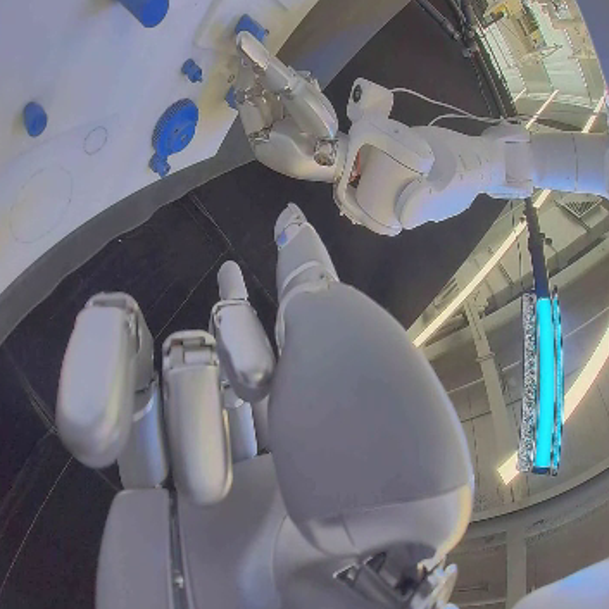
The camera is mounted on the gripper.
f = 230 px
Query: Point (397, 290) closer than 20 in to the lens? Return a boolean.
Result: False
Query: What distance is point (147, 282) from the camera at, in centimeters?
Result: 67.7 cm.
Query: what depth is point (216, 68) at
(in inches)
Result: 7.8 in.
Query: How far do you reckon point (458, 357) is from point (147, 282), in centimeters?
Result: 303.6 cm.
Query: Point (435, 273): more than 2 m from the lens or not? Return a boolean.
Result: False
